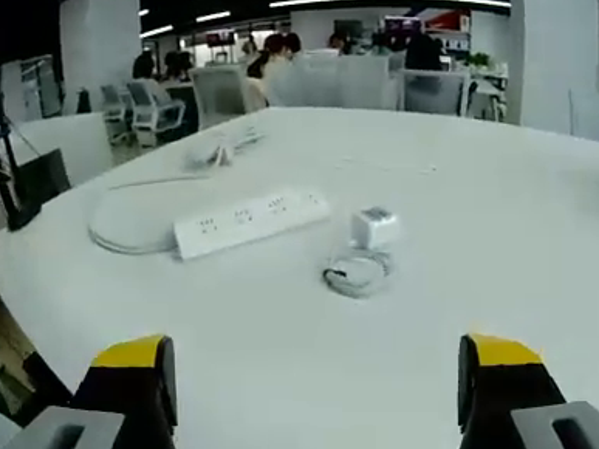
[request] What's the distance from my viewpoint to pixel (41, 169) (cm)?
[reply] 160.0
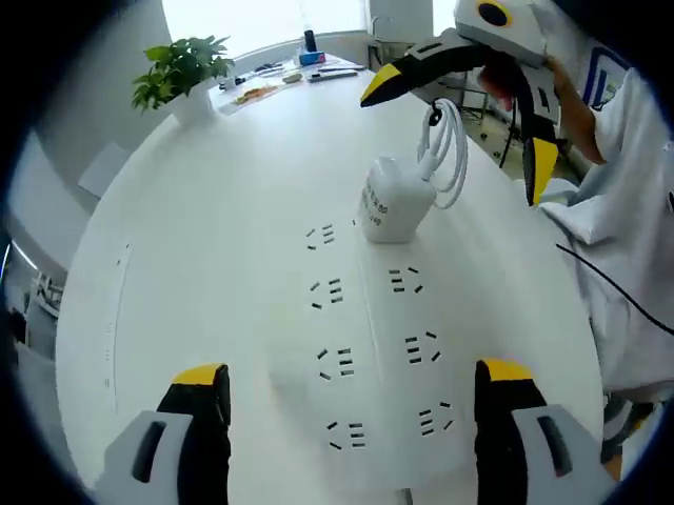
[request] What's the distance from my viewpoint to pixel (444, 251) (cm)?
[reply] 18.2
